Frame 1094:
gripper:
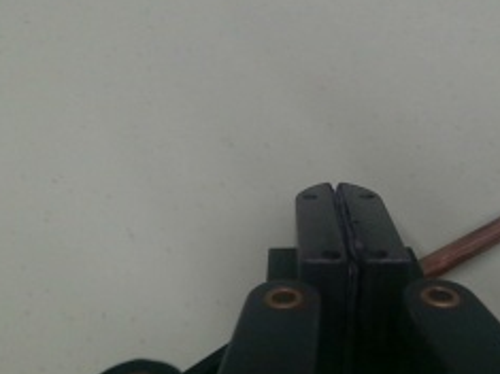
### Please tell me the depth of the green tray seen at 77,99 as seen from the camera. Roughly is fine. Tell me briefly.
Its depth is about 0.14m.

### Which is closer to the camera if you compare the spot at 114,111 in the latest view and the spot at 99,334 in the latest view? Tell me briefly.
Looks like the spot at 99,334 in the latest view.

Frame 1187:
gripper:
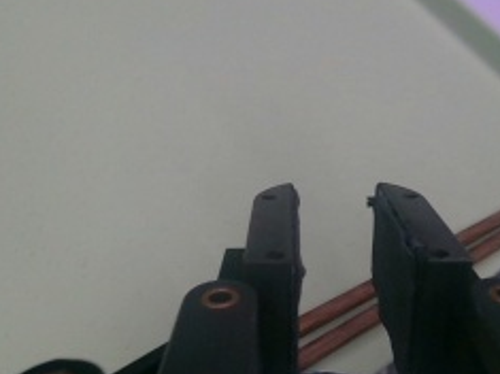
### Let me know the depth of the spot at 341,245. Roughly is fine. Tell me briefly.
The camera is 0.17m from the spot at 341,245.

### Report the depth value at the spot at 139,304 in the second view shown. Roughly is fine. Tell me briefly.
Maybe 0.16m.

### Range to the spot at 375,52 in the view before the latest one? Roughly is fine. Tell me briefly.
Estimated at 0.13m.

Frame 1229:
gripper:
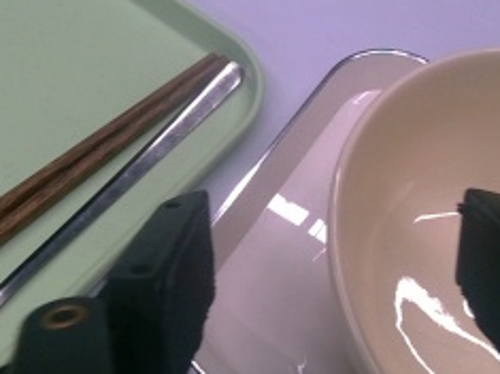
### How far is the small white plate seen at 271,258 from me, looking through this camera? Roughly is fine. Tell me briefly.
It's about 0.17m away.

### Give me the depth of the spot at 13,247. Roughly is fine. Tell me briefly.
I'd say 0.17m.

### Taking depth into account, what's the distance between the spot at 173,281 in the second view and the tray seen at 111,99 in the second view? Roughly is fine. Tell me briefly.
It's about 0.09m.

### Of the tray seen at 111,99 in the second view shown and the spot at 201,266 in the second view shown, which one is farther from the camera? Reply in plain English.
The tray seen at 111,99 in the second view shown, I'd say.

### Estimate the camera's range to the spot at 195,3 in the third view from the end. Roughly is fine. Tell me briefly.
Roughly 0.15m from the viewpoint.

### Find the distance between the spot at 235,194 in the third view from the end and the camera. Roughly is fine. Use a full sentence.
The camera is 0.12m from the spot at 235,194 in the third view from the end.

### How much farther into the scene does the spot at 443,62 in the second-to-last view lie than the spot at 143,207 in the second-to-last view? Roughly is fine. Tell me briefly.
By about 0.03m.

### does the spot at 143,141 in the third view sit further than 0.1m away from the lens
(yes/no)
yes

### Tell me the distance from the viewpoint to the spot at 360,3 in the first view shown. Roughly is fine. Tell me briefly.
It's roughly 0.14m from the lens.

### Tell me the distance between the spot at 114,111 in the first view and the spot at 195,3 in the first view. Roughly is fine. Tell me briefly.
Roughly 0.04m in a straight line.

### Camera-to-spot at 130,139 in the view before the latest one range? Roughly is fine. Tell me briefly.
Somewhere near 0.19m.

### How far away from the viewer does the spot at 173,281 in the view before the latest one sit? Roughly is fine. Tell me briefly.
Its depth is about 0.16m.

